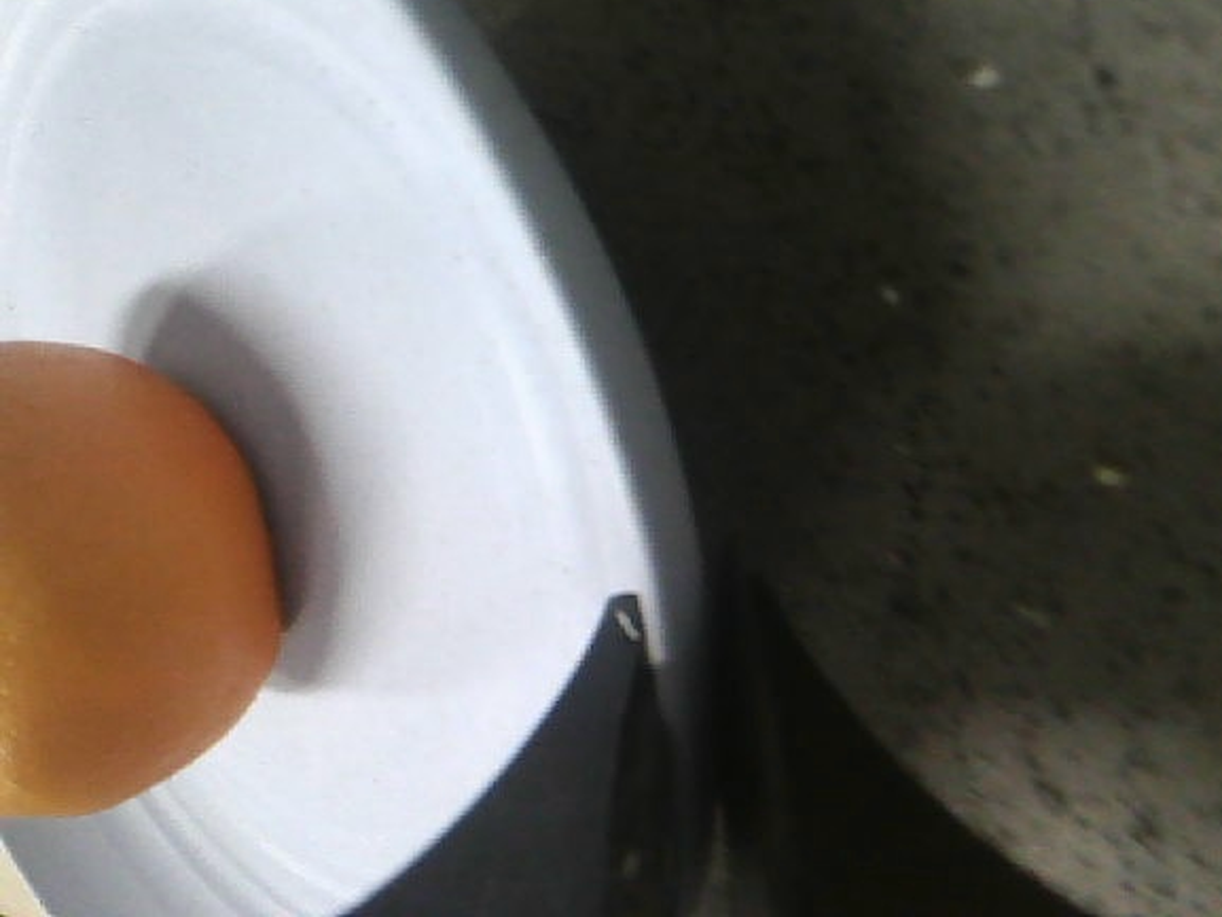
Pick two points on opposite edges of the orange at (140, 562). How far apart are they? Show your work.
Physical size ~ 6.6 cm
Edges: (140, 367), (140, 790)
Apparent size = 790 - 367 = 423 px
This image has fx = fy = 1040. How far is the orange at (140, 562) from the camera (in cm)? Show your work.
Distance from the camera = focal length * physical size / apparent size = 1040 * 6.6 / 423 = 16.2 cm
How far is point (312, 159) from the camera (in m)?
0.15
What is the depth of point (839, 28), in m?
0.14
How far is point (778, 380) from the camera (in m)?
0.15
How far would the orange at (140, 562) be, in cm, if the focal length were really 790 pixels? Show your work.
Distance from the camera = focal length * physical size / apparent size = 790 * 6.6 / 423 = 12.3 cm
